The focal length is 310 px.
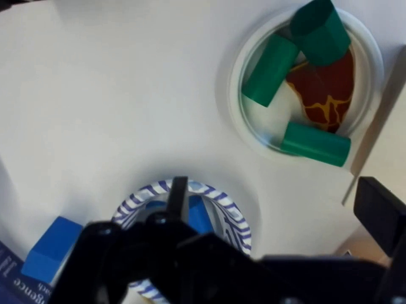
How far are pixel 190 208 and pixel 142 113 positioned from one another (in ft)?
0.352

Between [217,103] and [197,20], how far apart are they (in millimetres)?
79

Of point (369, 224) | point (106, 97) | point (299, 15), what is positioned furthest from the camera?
point (106, 97)

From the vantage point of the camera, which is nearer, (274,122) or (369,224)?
(369,224)

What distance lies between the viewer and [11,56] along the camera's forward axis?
29.4 centimetres

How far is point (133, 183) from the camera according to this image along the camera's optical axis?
0.337m

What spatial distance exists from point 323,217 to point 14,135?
0.344 metres

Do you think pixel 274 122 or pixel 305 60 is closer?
pixel 305 60

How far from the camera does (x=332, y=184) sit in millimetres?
340

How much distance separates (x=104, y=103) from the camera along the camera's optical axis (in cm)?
30.9

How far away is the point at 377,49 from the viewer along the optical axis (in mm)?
284

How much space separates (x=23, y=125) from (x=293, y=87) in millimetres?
269

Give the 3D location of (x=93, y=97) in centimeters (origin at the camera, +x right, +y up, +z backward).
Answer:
(-10.7, 5.4, -30.7)

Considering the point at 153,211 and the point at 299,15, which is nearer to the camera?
the point at 299,15

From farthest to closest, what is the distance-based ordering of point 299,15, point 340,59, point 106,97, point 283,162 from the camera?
point 283,162, point 106,97, point 340,59, point 299,15

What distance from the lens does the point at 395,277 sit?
77 millimetres

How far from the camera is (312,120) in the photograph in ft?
1.001

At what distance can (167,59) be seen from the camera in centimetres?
29.6

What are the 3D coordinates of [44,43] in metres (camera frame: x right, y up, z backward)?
(-0.146, 0.100, -0.291)

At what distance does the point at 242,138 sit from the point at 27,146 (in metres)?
0.219

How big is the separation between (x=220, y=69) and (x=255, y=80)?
1.49 inches

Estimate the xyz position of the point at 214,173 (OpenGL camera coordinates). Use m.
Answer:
(0.013, -0.023, -0.334)

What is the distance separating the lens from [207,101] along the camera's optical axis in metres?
0.309
